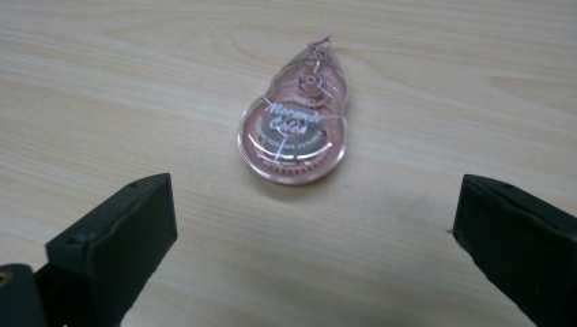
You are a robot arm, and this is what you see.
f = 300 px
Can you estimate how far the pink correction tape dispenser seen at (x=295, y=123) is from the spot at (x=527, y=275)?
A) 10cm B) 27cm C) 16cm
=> A)
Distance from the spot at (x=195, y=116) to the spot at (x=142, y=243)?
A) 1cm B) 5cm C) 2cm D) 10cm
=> D)
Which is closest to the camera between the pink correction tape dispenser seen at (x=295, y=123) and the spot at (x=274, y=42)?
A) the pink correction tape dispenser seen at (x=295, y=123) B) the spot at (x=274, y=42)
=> A)
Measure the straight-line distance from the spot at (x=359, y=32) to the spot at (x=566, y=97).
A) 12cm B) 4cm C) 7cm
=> A)
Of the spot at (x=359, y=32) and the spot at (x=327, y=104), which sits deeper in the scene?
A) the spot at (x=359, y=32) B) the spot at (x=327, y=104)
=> A)
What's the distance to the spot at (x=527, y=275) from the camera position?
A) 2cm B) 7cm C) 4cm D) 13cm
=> B)
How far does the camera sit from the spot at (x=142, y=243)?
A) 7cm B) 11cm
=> A)
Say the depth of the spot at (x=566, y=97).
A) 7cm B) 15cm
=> B)
